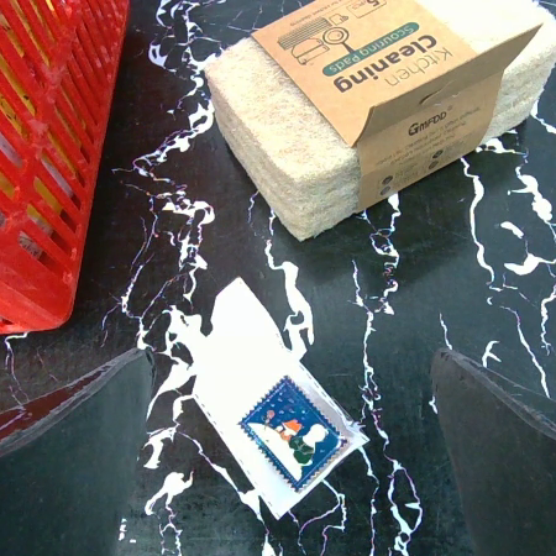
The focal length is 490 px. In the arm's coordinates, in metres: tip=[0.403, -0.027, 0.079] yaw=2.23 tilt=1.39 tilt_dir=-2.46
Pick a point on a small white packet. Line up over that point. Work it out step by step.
Small white packet: at (284, 429)
Spot straight below the gripper: (314, 416)
Offset right in the picture ≈ -0.013 m
Offset up in the picture ≈ -0.004 m
Picture right, in the arm's axes = (cos(yaw), sin(yaw)) = (cos(2.23), sin(2.23)) = (-0.612, 0.790)
Picture up, in the arm's axes = (-sin(yaw), cos(yaw)) = (-0.790, -0.612)
Move = offset right × picture right + offset up × picture up = -0.013 × (-0.612, 0.790) + (-0.004) × (-0.790, -0.612) = (0.011, -0.008) m
New position = tip + move = (0.403, -0.027) + (0.011, -0.008) = (0.414, -0.035) m
Length of the move = √(0.011² + (-0.008)²) = 0.014 m
Lined up already (within 0.02 m)? 0.014 < 0.02, so yes
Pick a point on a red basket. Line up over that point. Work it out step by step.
Red basket: at (6, 80)
Spot straight below the gripper: (314, 416)
Offset right in the picture ≈ -0.107 m
Offset up in the picture ≈ 0.110 m
Picture right, in the arm's axes = (cos(yaw), sin(yaw)) = (cos(2.23), sin(2.23)) = (-0.612, 0.790)
Picture up, in the arm's axes = (-sin(yaw), cos(yaw)) = (-0.790, -0.612)
Move = offset right × picture right + offset up × picture up = -0.107 × (-0.612, 0.790) + 0.110 × (-0.790, -0.612) = (-0.021, -0.152) m
New position = tip + move = (0.403, -0.027) + (-0.021, -0.152) = (0.382, -0.179) m
Length of the move = √((-0.021)² + (-0.152)²) = 0.153 m
Lined up already (within 0.02 m)? 0.153 ≥ 0.02, so no
